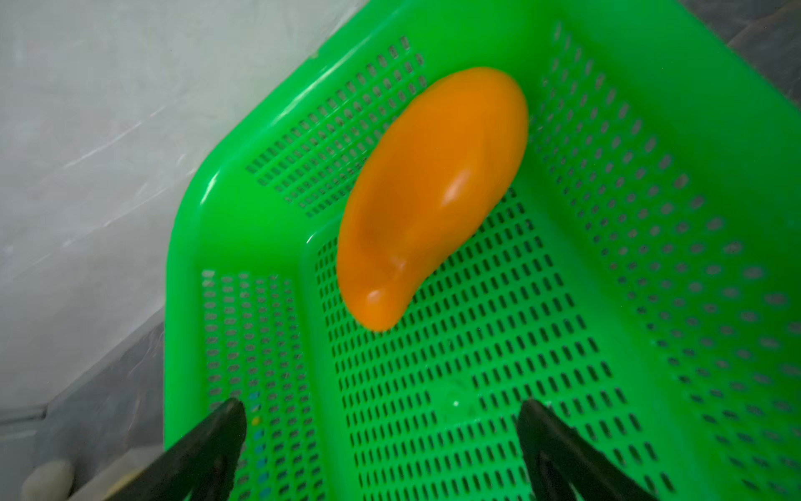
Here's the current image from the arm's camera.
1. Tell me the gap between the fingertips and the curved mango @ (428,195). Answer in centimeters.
roughly 8.9 cm
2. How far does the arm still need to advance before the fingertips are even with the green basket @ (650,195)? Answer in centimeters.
roughly 4.6 cm
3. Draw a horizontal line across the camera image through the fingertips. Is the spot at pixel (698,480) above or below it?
below
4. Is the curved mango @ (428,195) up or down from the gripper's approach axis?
up
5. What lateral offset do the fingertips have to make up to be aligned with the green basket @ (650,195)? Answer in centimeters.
right 10.3 cm
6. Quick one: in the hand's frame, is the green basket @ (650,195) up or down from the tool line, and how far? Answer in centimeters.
up 5.7 cm
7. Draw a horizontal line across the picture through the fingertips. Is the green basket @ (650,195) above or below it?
above
